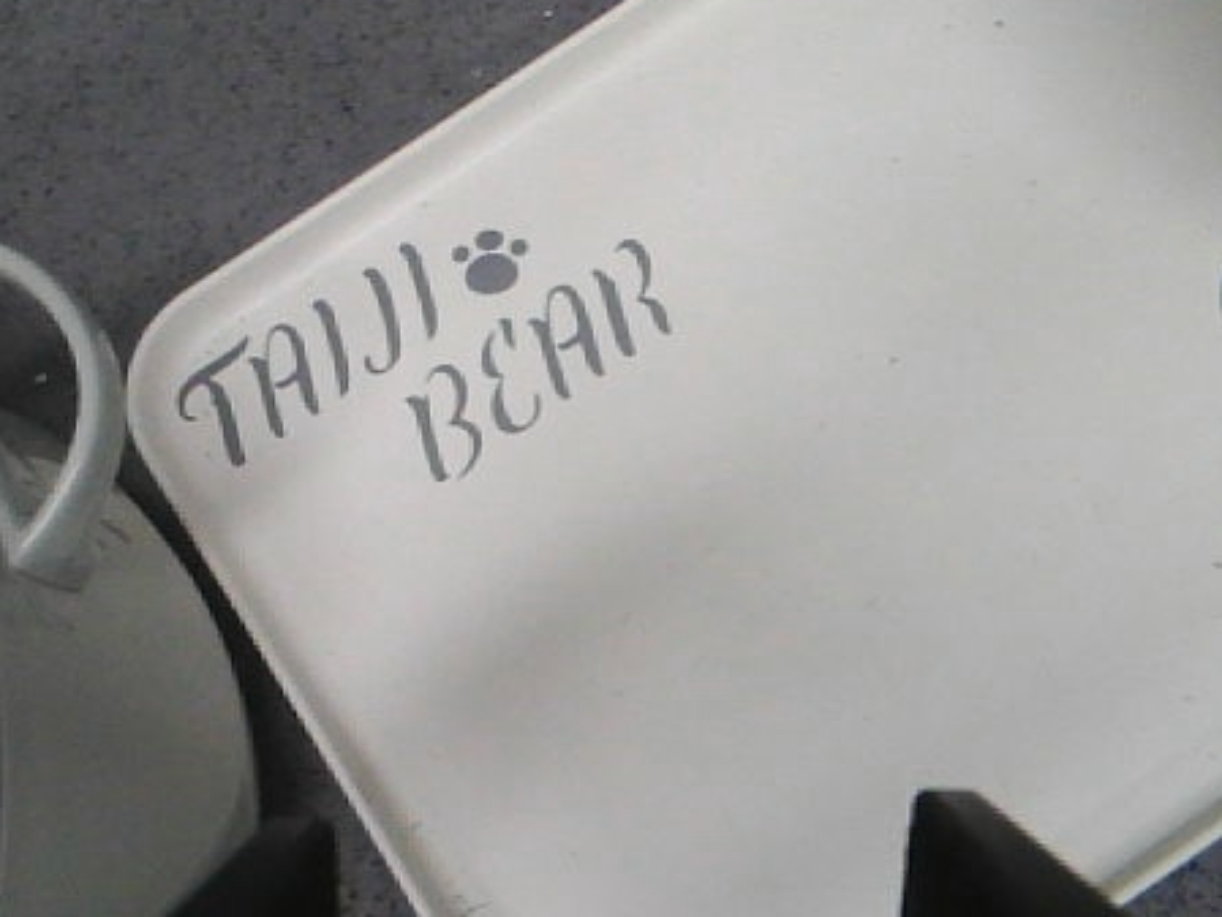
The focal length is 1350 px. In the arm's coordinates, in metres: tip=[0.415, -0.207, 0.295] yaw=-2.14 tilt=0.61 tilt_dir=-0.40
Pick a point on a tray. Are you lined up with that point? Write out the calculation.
Tray: at (877, 382)
Where the gripper would land if lowered straight down: (694, 867)
Gap right in the picture ≈ 0.049 m
Gap up in the picture ≈ 0.125 m
Picture right, in the arm's axes = (cos(yaw), sin(yaw)) = (cos(-2.14), sin(-2.14)) = (-0.539, -0.842)
Picture up, in the arm's axes = (-sin(yaw), cos(yaw)) = (0.842, -0.539)
Move = gap right × picture right + gap up × picture up = 0.049 × (-0.539, -0.842) + 0.125 × (0.842, -0.539) = (0.079, -0.109) m
New position = tip + move = (0.415, -0.207) + (0.079, -0.109) = (0.494, -0.316) m
Distance to move = √(0.079² + (-0.109)²) = 0.135 m
Lined up (within 0.02 m)? 0.135 ≥ 0.02, so no
